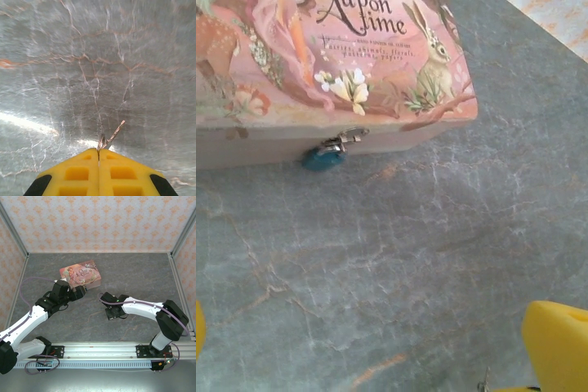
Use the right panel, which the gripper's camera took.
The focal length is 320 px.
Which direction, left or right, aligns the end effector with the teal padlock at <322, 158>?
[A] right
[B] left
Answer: B
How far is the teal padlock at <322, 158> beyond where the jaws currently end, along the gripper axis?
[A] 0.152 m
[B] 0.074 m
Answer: A
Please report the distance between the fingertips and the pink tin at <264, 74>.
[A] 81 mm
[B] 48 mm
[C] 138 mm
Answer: C
